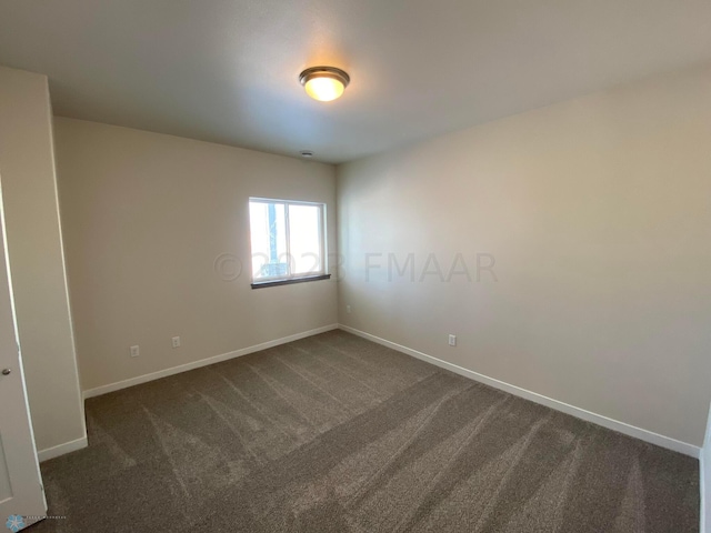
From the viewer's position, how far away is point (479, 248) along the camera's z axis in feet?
9.86

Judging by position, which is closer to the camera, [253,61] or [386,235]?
[253,61]

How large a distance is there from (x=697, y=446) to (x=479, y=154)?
2.65m

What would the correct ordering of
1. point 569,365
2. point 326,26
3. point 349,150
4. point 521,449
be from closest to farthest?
point 326,26
point 521,449
point 569,365
point 349,150

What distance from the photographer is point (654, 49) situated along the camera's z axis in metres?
1.70

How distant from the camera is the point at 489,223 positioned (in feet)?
9.54

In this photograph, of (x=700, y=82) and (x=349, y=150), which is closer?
(x=700, y=82)

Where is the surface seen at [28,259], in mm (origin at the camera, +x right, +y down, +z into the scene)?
(-2066, -46, 1929)

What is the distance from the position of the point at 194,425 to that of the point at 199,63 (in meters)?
2.57

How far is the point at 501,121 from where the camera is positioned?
2729mm

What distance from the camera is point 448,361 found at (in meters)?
3.40

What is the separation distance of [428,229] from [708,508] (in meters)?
2.67

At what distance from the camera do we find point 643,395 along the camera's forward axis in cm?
219

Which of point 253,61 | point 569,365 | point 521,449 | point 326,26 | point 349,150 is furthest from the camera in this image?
point 349,150

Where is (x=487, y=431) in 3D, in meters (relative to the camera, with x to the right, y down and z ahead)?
(1.00, 1.25, 2.32)

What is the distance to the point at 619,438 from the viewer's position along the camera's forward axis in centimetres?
223

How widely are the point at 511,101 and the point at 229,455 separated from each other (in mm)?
3330

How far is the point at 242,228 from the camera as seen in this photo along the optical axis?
372cm

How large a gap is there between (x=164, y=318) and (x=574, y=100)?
4.21 meters

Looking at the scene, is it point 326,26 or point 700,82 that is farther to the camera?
point 700,82

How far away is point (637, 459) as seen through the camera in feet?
6.64

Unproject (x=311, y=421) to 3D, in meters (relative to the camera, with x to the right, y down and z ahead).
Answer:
(-0.36, 1.26, 2.49)

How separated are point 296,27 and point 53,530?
2825 mm
